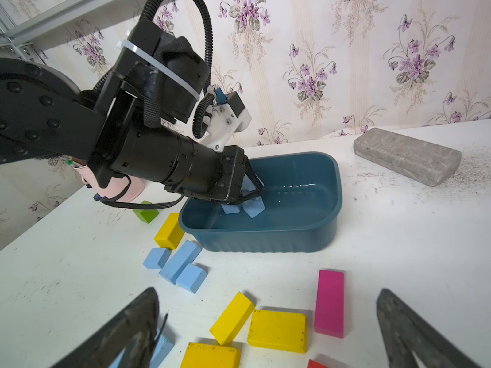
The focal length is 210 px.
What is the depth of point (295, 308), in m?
0.245
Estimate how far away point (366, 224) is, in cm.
30.9
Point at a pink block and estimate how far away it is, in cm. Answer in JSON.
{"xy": [329, 313], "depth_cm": 22.1}
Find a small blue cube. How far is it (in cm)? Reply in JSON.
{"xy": [192, 276], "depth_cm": 29.6}
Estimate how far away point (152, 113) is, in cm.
18.2
